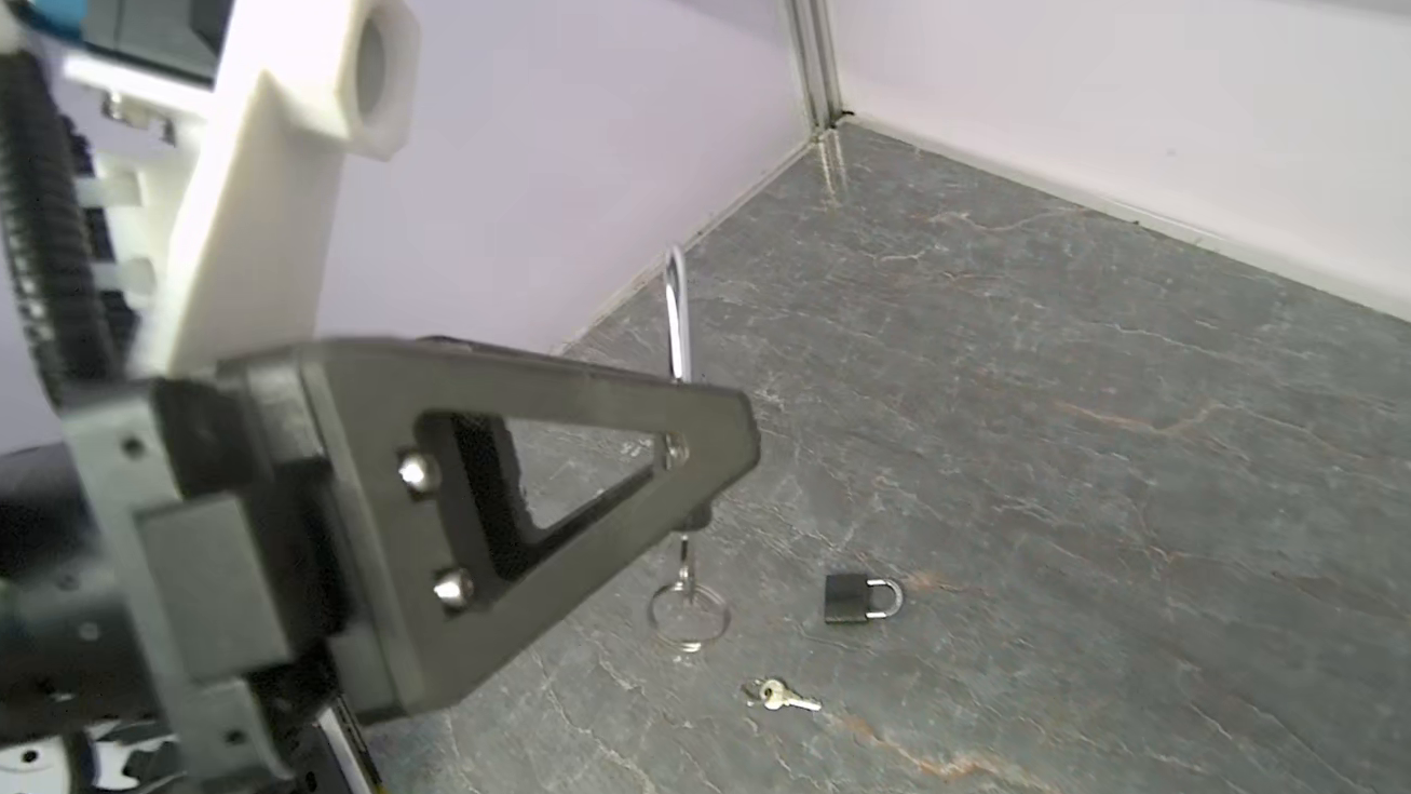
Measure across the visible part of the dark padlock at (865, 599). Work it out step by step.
Physical span ≈ 5.3 cm
Edge pixels: (824, 599), (903, 599)
Apparent span = 903 - 824 = 79 px
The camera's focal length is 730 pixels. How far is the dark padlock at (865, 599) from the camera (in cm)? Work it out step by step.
Distance = focal length * physical span / apparent span = 730 * 5.3 / 79 = 49.0 cm
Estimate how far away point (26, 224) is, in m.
0.117
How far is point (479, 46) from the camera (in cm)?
58.8
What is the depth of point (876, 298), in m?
0.648
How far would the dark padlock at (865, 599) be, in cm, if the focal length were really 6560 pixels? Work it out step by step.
Distance = focal length * physical span / apparent span = 6560 * 5.3 / 79 = 440.1 cm
